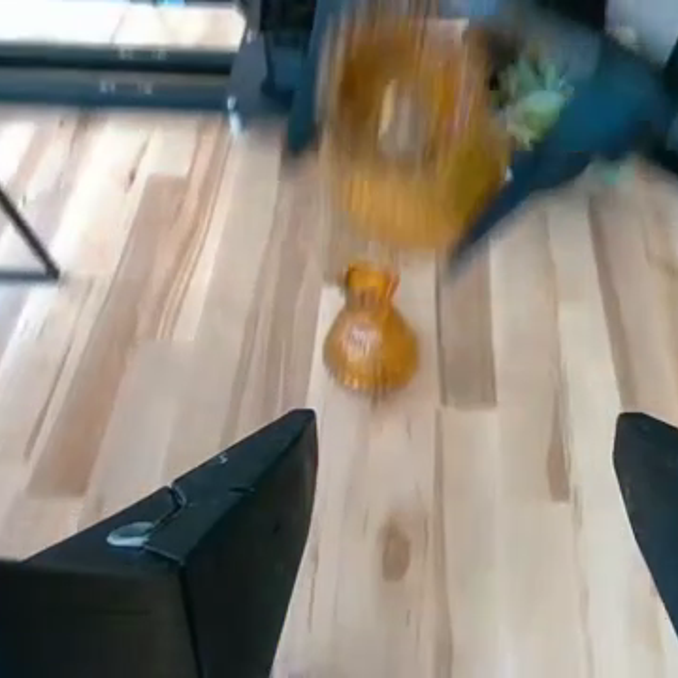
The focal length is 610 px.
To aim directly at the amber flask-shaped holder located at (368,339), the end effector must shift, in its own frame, down.
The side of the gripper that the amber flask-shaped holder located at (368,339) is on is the left.
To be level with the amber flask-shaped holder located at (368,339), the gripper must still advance 29.4 cm.
